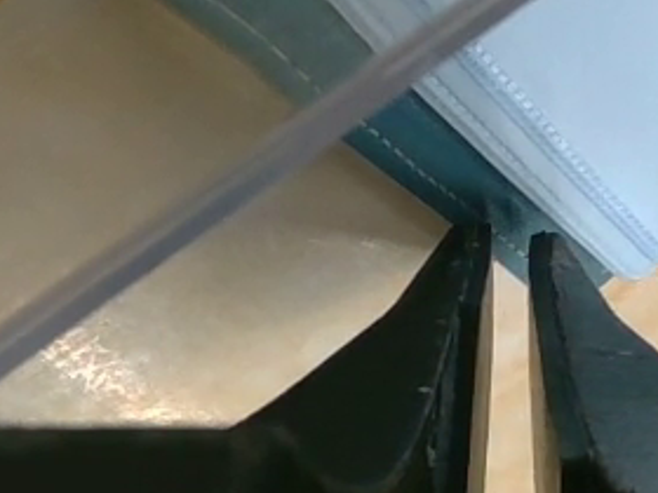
**Question:** The surface at 445,442 — depth in mm? Just the number.
**Answer:** 95

**Question:** In this picture, how far from the camera is the surface at 358,191 in mm? Just the number.
**Answer:** 137

**Question:** I'd like the distance from the camera to the surface at 337,393. Report lengths in mm. Just the number.
**Answer:** 90

**Question:** how about the surface at 83,360, is it farther than 200 millimeters from the camera
Return a boolean.
**Answer:** False

**Question:** Depth of the surface at 475,304 from the viewer in mm? Just the number.
**Answer:** 121

**Question:** Please report the distance between the lens and the surface at 536,19. Report lengths in mm. Just the number.
**Answer:** 118

**Question:** What distance separates the surface at 504,444 from the camera in mm? Just the number.
**Answer:** 208

**Question:** Quick check: how far is the surface at 445,442 from the surface at 536,19 in mm? Just the number.
**Answer:** 53

